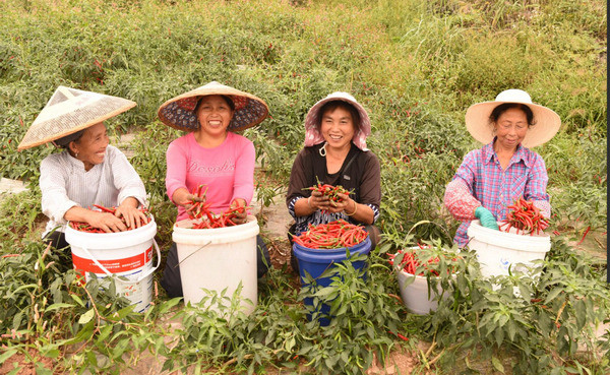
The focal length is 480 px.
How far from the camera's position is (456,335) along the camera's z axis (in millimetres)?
2357

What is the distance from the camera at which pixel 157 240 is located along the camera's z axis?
11.4ft

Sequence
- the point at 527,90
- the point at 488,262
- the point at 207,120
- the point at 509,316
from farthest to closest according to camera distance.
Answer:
the point at 527,90 → the point at 207,120 → the point at 488,262 → the point at 509,316

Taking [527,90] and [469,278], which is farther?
[527,90]

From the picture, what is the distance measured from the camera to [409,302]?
260 cm

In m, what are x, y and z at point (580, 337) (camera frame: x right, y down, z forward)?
(1.26, 0.69, 2.22)

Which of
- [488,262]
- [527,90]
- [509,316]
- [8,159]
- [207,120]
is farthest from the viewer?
[527,90]

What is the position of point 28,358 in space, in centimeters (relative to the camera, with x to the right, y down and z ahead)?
(-121, 75, 213)

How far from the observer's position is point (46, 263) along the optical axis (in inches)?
104

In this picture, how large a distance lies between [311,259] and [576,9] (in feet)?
22.7

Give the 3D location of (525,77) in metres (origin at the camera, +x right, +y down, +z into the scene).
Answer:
(2.82, -1.41, 6.21)

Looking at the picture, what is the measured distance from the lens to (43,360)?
2287 millimetres

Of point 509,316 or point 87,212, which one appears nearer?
point 509,316

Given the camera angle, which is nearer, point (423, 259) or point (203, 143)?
point (423, 259)

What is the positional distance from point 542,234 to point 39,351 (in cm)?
250

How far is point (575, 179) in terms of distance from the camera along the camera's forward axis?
4.59 meters

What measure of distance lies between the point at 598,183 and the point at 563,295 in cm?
238

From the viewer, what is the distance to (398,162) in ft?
12.7

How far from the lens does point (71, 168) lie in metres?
2.85

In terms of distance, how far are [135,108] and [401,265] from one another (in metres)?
3.36

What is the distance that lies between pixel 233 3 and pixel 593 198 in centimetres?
577

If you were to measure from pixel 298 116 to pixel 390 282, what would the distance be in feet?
7.54

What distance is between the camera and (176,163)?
2939 mm
